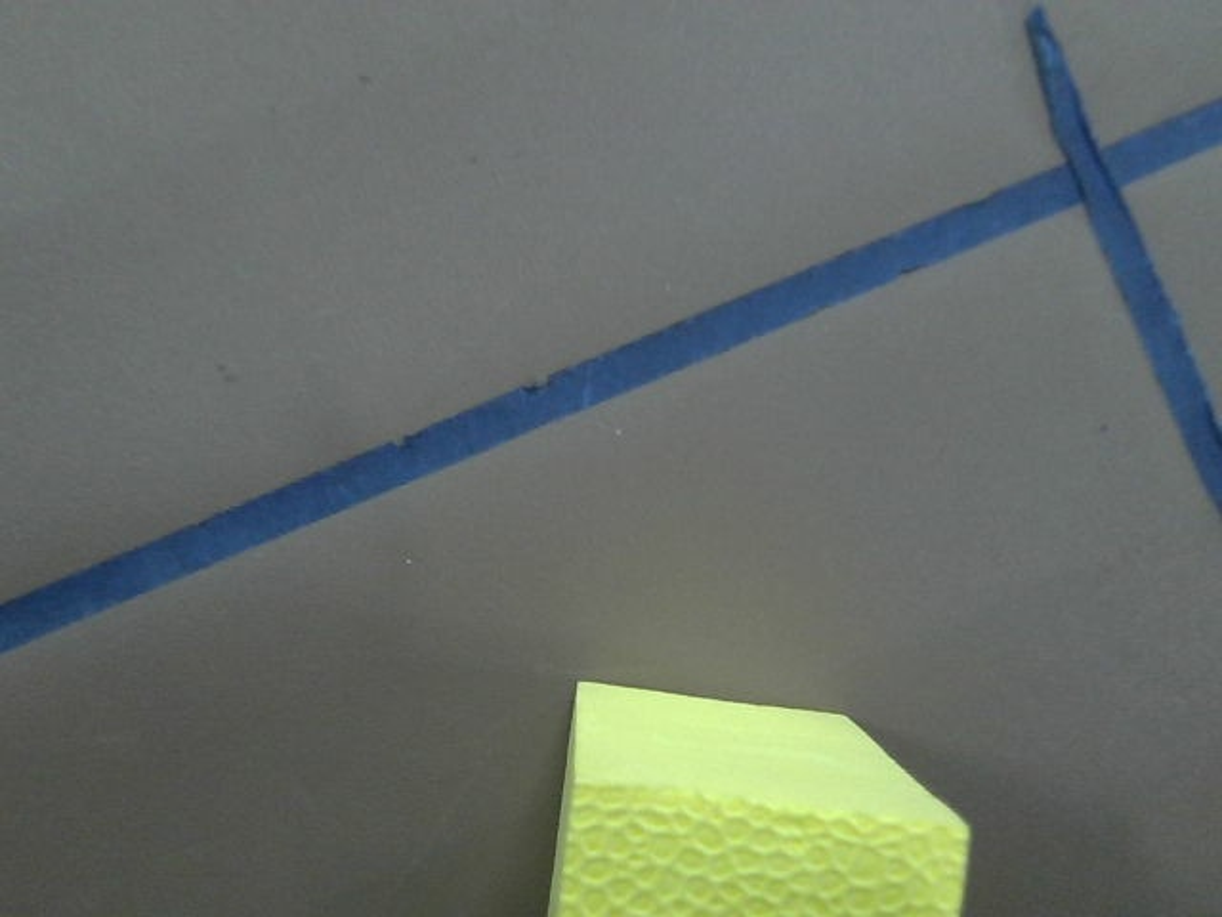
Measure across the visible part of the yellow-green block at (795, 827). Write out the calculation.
True size: about 6.1 cm
Edge pixels: (565, 798), (966, 849)
Size in pixels = sqrt((966 - 565)^2 + (849 - 798)^2) = 404 px
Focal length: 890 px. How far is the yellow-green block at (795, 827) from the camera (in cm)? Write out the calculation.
Distance = focal length * true size / size in pixels = 890 * 6.1 / 404 = 13.4 cm
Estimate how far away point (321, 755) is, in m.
0.195
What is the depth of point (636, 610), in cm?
19.7
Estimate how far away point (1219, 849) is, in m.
0.199
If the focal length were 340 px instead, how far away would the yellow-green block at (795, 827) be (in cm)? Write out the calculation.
Distance = focal length * true size / size in pixels = 340 * 6.1 / 404 = 5.1 cm
